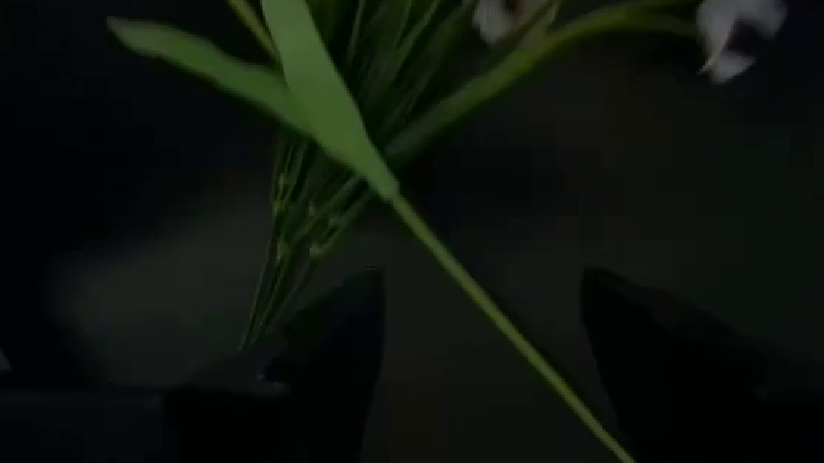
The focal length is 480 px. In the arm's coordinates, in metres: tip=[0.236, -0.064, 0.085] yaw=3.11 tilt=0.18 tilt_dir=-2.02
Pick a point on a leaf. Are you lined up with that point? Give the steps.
Leaf: pixel (317, 85)
Where the gripper would land: (448, 208)
Error right in the picture ≈ -0.051 m
Error up in the picture ≈ 0.049 m
Picture right, in the arm's axes = (cos(yaw), sin(yaw)) = (cos(3.11), sin(3.11)) = (-1.000, 0.032)
Picture up, in the arm's axes = (-sin(yaw), cos(yaw)) = (-0.032, -1.000)
Move = error right * picture right + error up * picture up = -0.051 * (-1.000, 0.032) + 0.049 * (-0.032, -1.000) = (0.049, -0.051) m
Goal = tip + move = (0.236, -0.064) + (0.049, -0.051) = (0.285, -0.115) m
Length of the move = sqrt(0.049^2 + (-0.051)^2) = 0.071 m
Lined up (within 0.02 m)? 0.071 >= 0.02, so no
